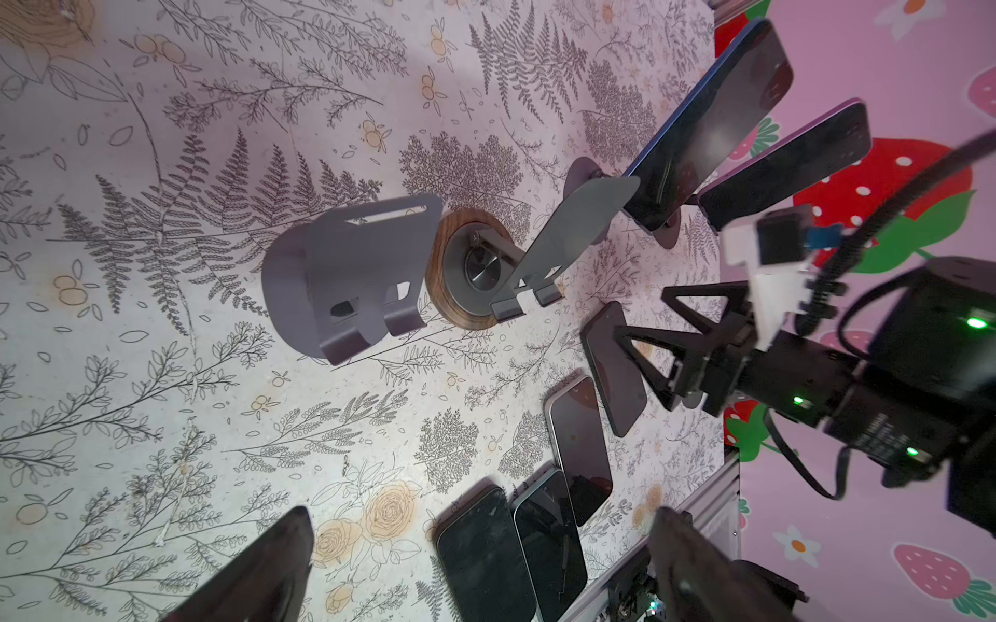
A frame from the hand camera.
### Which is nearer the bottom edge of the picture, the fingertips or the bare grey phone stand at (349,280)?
The fingertips are nearer the bottom of the picture than the bare grey phone stand at (349,280).

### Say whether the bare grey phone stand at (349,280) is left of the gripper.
Yes

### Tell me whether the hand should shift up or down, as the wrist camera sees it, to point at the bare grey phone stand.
Move up in the image.

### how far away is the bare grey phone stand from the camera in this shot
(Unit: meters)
The depth is 0.157 m.

